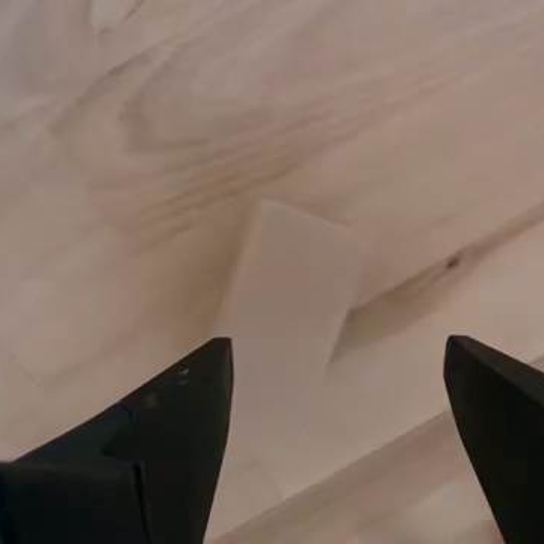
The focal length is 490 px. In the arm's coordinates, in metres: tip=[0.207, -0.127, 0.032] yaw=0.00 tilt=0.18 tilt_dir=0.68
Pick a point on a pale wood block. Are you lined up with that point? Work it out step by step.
Pale wood block: at (286, 295)
Spot straight below the gripper: (302, 306)
Error right in the picture ≈ -0.005 m
Error up in the picture ≈ 0.004 m
Picture right, in the arm's axes = (cos(yaw), sin(yaw)) = (cos(0.00), sin(0.00)) = (1.000, 0.000)
Picture up, in the arm's axes = (-sin(yaw), cos(yaw)) = (0.000, 1.000)
Move = error right × picture right + error up × picture up = -0.005 × (1.000, 0.000) + 0.004 × (0.000, 1.000) = (-0.005, 0.004) m
Goal = tip + move = (0.207, -0.127) + (-0.005, 0.004) = (0.202, -0.123) m
Distance to move = √((-0.005)² + 0.004²) = 0.006 m
Lined up (within 0.02 m)? 0.006 < 0.02, so yes
